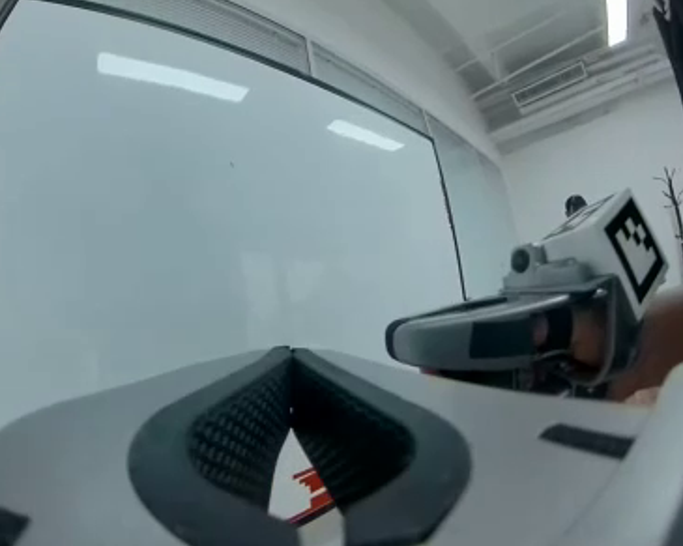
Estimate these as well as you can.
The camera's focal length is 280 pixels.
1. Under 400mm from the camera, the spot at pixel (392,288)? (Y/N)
N.
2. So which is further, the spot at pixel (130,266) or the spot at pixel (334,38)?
The spot at pixel (334,38).
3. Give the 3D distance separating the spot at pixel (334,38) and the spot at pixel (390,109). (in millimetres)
555mm.
